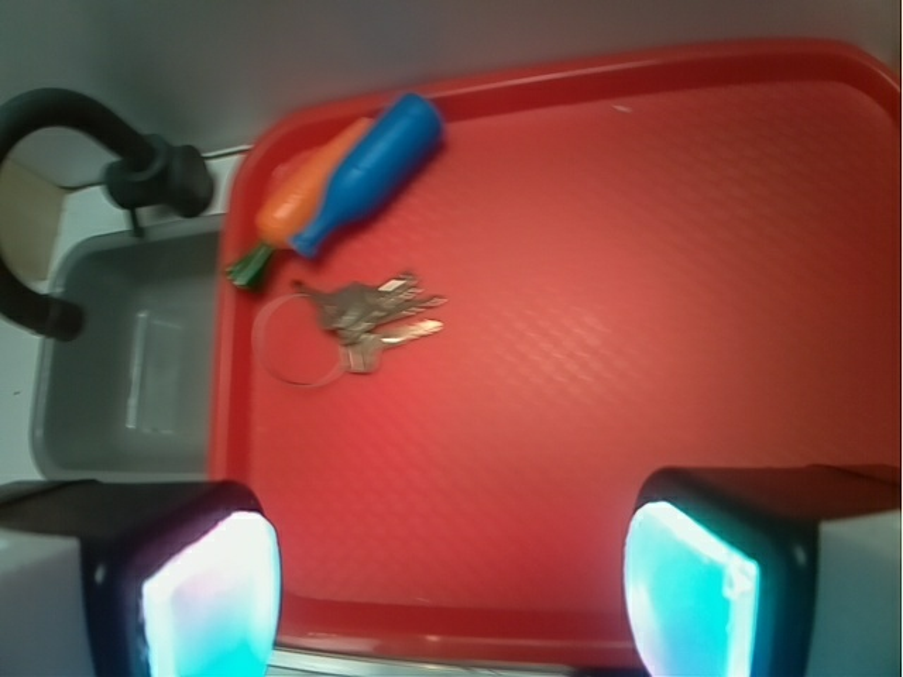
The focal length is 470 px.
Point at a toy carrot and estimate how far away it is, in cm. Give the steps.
Pixel: (292, 203)
Edges: (233, 281), (359, 119)
Size in the image = sqrt((359 - 233)^2 + (281 - 119)^2) = 205 px
Actual size ≈ 12.6 cm
Distance from the camera = focal length * actual size / size in the image = 470 * 12.6 / 205 = 28.9 cm
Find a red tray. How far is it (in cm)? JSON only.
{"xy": [656, 233], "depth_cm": 24.2}
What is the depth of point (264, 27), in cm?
24.3
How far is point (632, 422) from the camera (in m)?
0.23
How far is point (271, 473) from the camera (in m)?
0.26
